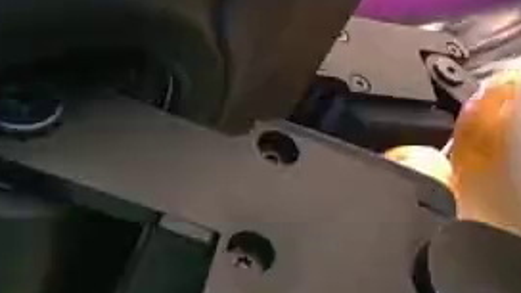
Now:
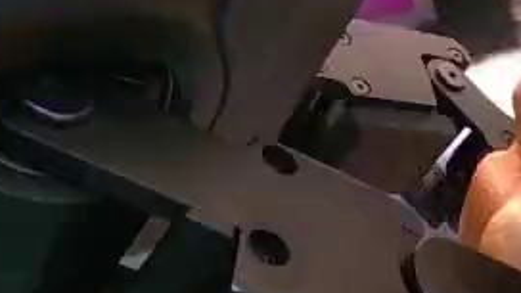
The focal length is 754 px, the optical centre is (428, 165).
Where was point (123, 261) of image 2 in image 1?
on the gripper
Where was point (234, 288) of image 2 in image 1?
on the gripper
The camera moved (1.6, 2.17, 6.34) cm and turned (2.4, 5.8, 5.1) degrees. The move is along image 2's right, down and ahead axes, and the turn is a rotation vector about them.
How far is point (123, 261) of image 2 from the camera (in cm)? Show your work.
In image 1: it moves with the camera, so can't triangulate
Depth by eye ≈ 6.6 cm
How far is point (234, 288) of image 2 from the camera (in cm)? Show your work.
In image 1: it moves with the camera, so can't triangulate
Depth by eye ≈ 5.9 cm
